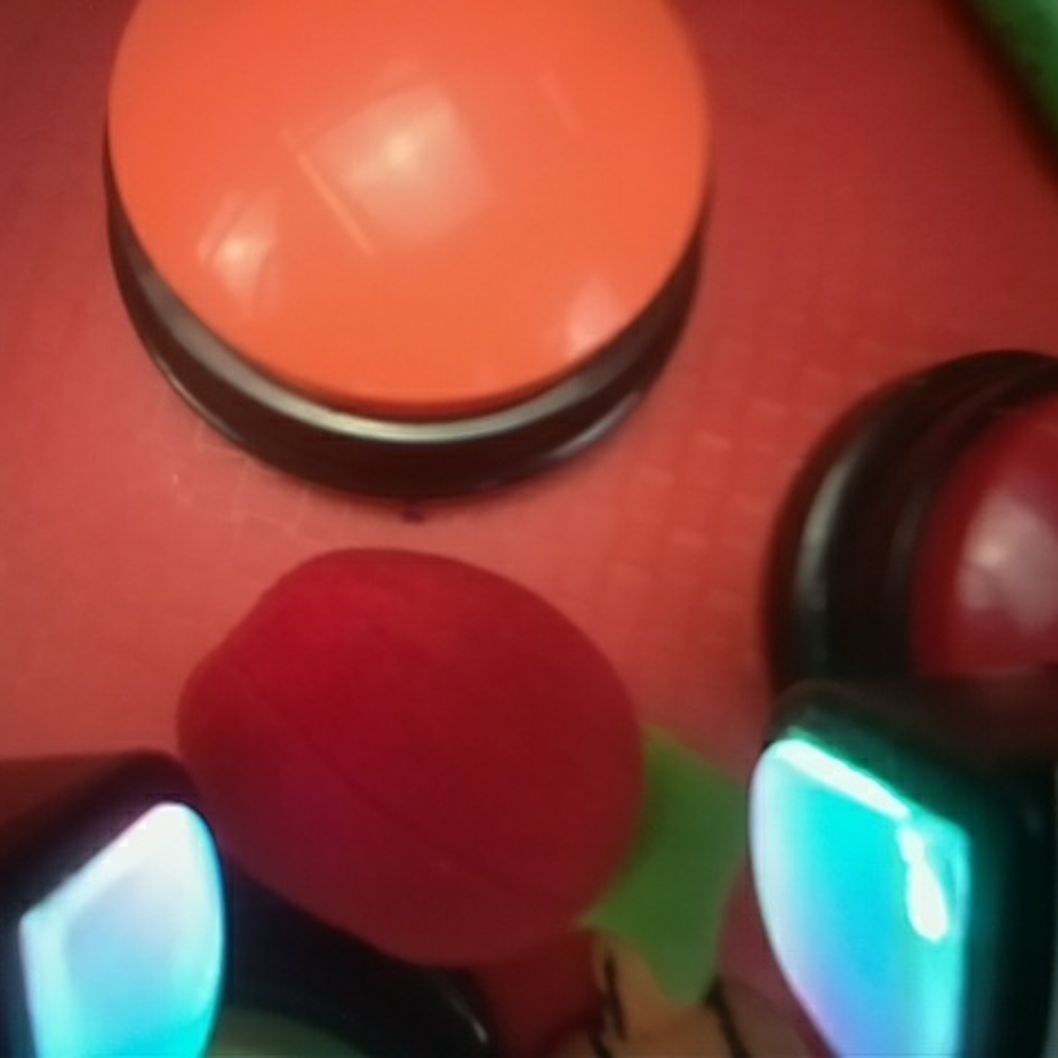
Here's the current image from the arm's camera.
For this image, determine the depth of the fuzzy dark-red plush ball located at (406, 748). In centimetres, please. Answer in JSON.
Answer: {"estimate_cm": 7.2}
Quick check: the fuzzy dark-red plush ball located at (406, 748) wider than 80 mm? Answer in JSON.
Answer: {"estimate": false}
